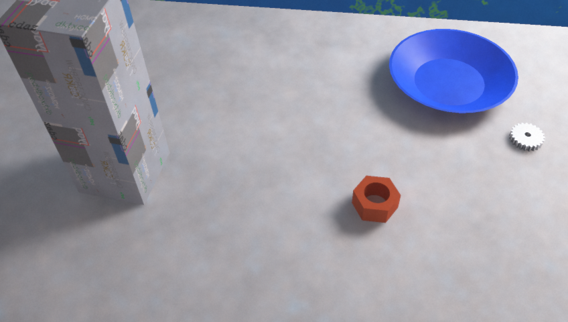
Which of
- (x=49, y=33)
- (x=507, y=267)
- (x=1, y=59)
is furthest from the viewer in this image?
(x=1, y=59)

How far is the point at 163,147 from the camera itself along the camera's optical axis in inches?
22.68

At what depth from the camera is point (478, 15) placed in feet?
2.940

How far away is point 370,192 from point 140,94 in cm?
23.4

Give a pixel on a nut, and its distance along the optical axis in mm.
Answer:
(378, 189), 546 mm

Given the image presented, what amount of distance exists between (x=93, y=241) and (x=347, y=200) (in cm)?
24.3

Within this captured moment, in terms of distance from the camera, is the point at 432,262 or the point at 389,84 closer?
the point at 432,262

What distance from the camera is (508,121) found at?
61.3 cm

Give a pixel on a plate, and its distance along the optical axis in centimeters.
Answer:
(453, 70), 66.0 centimeters

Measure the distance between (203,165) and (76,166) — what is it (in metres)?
0.124

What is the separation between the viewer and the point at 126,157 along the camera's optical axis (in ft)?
1.633

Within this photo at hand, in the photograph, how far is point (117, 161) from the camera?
50.5 cm

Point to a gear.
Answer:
(526, 137)

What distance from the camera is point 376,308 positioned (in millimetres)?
479

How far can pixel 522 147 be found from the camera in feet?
1.915

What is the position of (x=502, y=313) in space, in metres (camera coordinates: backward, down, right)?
(-0.473, 0.127, 0.182)

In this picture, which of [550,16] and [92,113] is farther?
[550,16]

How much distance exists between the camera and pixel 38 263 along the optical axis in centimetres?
51.5

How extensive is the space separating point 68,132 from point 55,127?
0.011 metres

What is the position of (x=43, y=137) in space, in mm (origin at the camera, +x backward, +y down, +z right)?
(-615, -26, -261)
